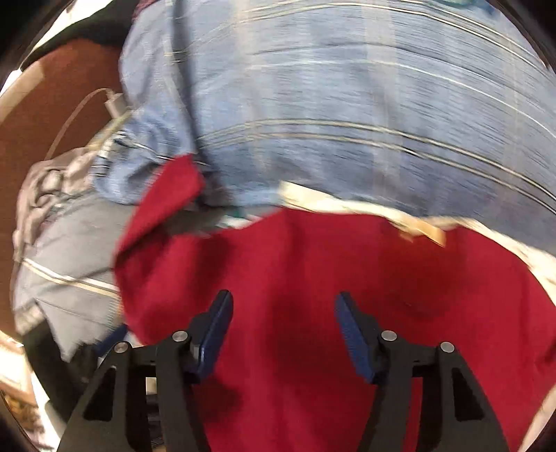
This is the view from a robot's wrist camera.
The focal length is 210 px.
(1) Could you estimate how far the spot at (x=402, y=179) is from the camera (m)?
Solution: 0.220 meters.
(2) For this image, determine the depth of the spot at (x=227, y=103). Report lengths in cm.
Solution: 23.2 centimeters.
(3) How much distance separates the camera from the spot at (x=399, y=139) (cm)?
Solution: 19.1 centimeters.
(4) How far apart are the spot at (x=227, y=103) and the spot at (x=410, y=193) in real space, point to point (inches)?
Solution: 10.2 inches.
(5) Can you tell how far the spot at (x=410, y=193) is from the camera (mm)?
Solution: 226 millimeters.
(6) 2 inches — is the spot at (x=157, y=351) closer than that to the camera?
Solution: No.
